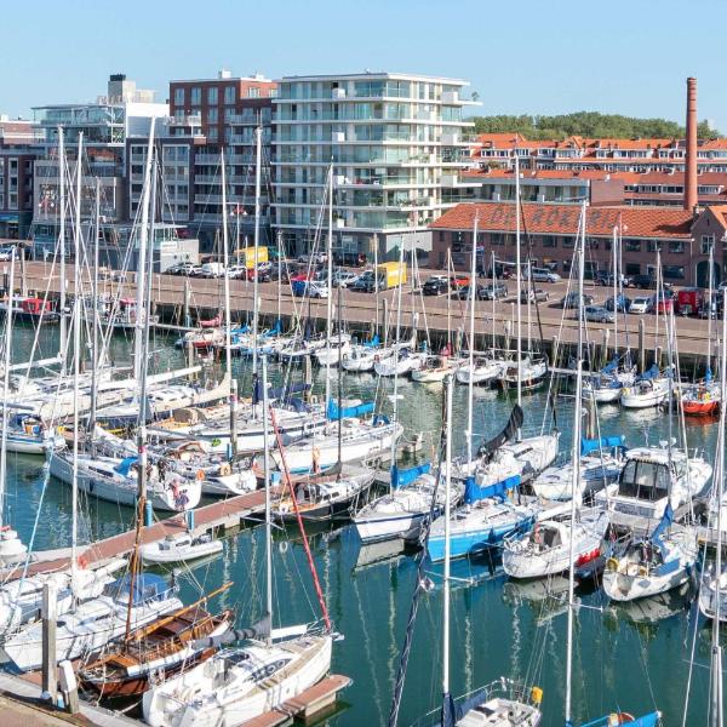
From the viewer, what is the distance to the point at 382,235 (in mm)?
78938

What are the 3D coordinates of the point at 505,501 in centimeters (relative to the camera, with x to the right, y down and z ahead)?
(356, 344, 3206)

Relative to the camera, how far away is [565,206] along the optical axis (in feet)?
245

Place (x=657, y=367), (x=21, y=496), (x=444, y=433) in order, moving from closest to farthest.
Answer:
(x=444, y=433), (x=21, y=496), (x=657, y=367)

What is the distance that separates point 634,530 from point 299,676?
11.0m

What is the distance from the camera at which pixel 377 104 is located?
79.1 m

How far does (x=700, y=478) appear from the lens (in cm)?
3425

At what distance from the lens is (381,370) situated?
51.3m

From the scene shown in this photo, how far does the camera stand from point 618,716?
21.0 meters

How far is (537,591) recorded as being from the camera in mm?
28594

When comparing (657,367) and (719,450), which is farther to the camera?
(657,367)

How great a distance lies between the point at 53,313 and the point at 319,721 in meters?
38.9

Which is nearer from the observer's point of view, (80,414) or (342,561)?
(342,561)

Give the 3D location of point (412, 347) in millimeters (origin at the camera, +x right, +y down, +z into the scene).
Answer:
(2117, -706, 55312)

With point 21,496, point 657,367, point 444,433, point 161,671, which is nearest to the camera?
point 161,671

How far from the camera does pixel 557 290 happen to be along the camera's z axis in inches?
2643

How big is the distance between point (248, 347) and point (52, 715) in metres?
34.8

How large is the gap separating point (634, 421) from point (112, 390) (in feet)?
60.4

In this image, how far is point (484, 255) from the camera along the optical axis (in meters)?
73.3

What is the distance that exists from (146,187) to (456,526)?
613 inches

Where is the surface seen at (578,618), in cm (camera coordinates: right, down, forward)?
(458, 543, 2728)

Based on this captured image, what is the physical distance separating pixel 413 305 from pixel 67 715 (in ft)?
121

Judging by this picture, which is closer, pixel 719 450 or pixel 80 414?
pixel 719 450
